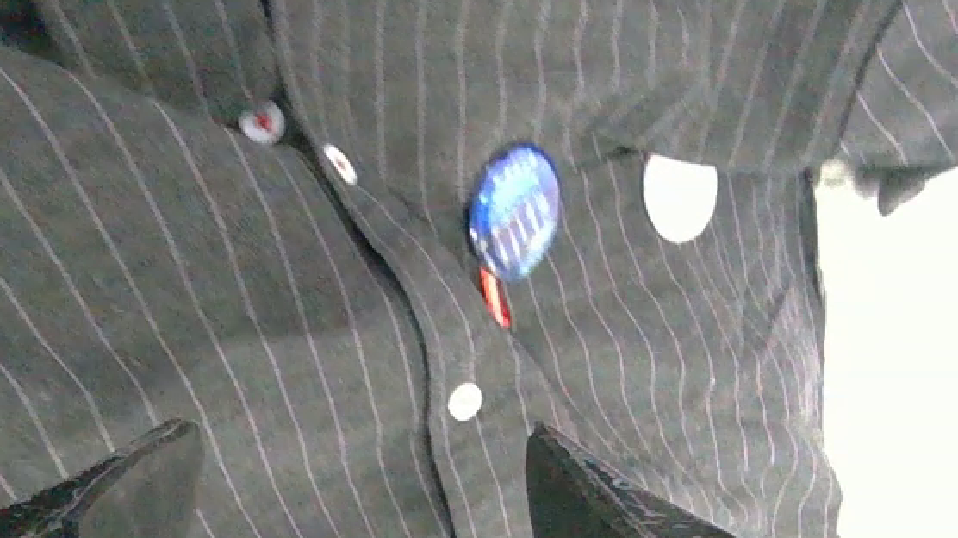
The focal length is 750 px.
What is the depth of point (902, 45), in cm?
23.5
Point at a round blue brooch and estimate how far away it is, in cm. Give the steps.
Position in the image: (514, 209)
Opposite edges: (514, 145), (514, 281)
Apparent size = 281 − 145 = 136 px
Physical size ≈ 4.4 cm
Depth = focal length × physical size ÷ apparent size = 750 × 4.4 ÷ 136 = 24.3 cm
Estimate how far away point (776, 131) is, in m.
0.261
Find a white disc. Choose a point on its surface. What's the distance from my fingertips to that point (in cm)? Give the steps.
Where the fingertips would meet: at (360, 435), depth ≈ 14.9 cm
White disc: at (679, 200), depth ≈ 28.2 cm
Ahead = object depth − fingertip depth = 28.2 − 14.9 = 13.3 cm
Right of the fingertips ≈ 11.6 cm
Down from the fingertips ≈ -7.3 cm
Total distance = √(ahead² + right² + down²) = √(13.3² + 11.6² + (-7.3)²) = 19.1 cm
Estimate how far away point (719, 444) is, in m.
0.314
